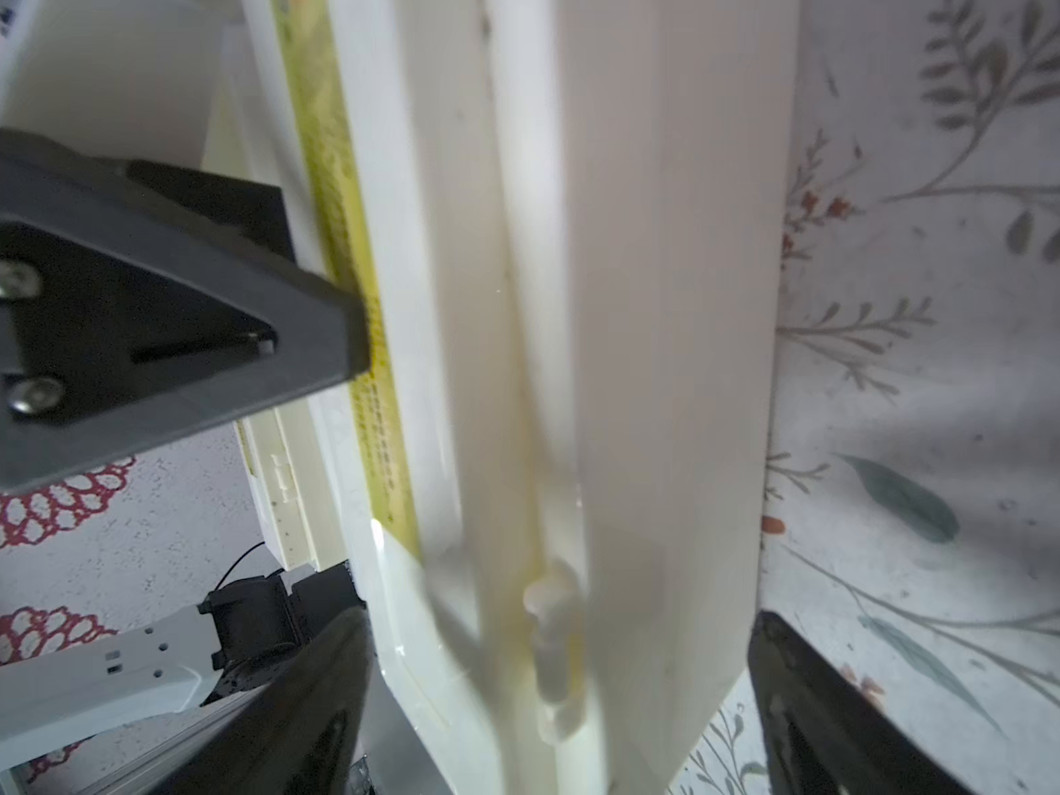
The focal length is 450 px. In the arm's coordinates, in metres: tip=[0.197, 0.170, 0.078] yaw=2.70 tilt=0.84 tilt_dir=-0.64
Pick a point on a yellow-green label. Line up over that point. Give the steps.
Yellow-green label: at (307, 48)
Going straight down, the gripper lands at: (562, 640)
Error right in the picture ≈ -0.047 m
Error up in the picture ≈ 0.106 m
Picture right, in the arm's axes = (cos(yaw), sin(yaw)) = (cos(2.70), sin(2.70)) = (-0.904, 0.427)
Picture up, in the arm's axes = (-sin(yaw), cos(yaw)) = (-0.427, -0.904)
Move = error right × picture right + error up × picture up = -0.047 × (-0.904, 0.427) + 0.106 × (-0.427, -0.904) = (-0.003, -0.116) m
Target = tip + move = (0.197, 0.170) + (-0.003, -0.116) = (0.194, 0.054) m
Length of the move = √((-0.003)² + (-0.116)²) = 0.116 m
Lined up to begin with (within 0.02 m)? 0.116 ≥ 0.02, so no
